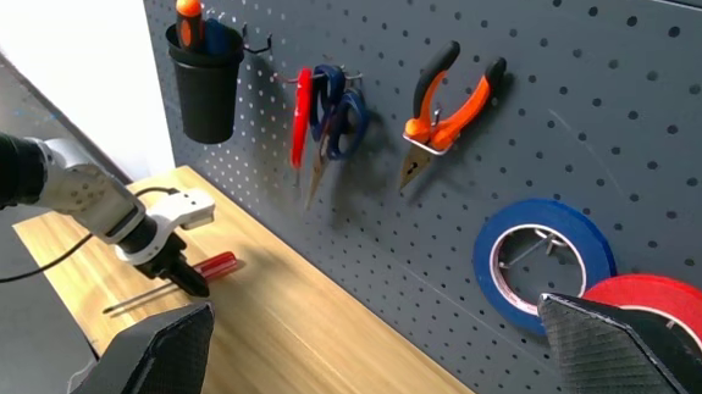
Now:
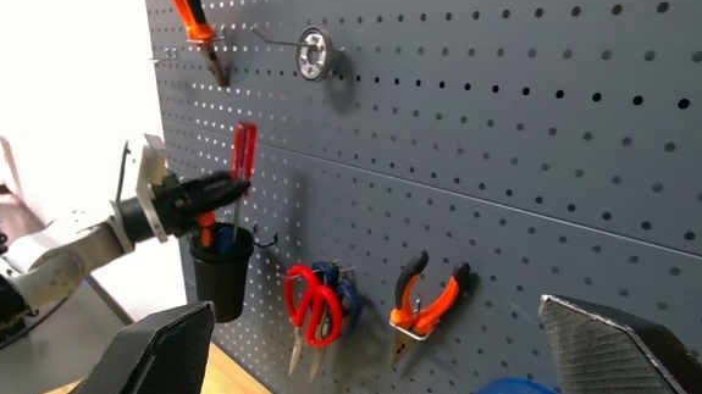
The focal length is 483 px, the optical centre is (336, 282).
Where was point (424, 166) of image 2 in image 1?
out of view
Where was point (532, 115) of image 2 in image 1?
out of view
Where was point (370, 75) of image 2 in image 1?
out of view
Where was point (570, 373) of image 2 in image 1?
on the gripper
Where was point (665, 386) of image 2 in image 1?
on the gripper
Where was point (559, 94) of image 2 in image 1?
out of view
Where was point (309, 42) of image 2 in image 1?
out of view
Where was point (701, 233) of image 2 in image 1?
out of view
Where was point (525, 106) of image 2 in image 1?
out of view
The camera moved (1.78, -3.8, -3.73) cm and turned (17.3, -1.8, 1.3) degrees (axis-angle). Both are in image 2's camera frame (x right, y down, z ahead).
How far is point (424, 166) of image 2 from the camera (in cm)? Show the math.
In image 1: out of view, so can't triangulate
Depth by eye ≈ 42.5 cm
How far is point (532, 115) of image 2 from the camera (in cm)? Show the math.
In image 1: out of view, so can't triangulate
Depth by eye ≈ 34.0 cm
